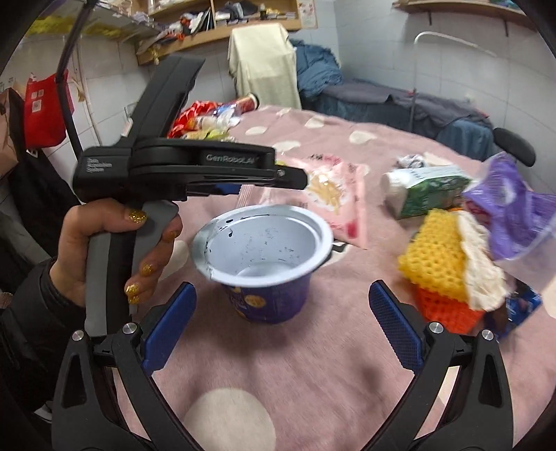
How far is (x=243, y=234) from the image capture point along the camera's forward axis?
17.2cm

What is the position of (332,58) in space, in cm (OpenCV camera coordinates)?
(57.7, -190.3, 186.4)

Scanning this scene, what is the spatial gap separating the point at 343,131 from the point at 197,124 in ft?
1.650

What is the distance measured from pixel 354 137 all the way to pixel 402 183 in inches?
12.24

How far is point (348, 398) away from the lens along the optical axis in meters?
0.095

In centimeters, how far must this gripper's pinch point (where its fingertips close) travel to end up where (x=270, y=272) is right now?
5.1

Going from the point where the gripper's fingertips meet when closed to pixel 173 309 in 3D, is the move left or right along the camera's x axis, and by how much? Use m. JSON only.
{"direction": "left", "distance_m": 0.052}

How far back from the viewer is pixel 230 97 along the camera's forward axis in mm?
1758

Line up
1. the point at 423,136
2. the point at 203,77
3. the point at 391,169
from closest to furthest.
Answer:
the point at 391,169, the point at 423,136, the point at 203,77

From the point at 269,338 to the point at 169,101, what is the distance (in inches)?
6.93

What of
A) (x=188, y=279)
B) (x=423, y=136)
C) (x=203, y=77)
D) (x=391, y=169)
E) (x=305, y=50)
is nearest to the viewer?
(x=188, y=279)

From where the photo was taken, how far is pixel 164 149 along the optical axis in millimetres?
92

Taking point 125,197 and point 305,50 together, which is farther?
point 305,50

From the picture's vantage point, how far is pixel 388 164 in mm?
338

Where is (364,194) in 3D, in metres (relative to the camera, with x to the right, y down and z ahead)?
(0.114, -0.041, 0.279)

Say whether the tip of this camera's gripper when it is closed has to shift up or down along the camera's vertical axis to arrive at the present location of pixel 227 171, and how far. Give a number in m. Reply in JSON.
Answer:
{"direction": "up", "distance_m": 0.065}

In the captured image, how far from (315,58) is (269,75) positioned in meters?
1.017

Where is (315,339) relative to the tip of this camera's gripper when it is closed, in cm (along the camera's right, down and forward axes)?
(2.2, 4.5, 0.6)

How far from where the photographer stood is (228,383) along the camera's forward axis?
0.368 feet

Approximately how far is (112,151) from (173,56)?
83 mm

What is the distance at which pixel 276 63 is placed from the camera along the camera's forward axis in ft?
3.932

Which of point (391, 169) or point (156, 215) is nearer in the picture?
point (156, 215)

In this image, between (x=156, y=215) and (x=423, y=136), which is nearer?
(x=156, y=215)

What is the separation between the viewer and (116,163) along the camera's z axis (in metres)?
0.087

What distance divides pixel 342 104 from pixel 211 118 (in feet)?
3.307

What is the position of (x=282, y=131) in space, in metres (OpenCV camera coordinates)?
(0.002, -0.271, 0.585)

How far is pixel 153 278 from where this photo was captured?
0.413ft
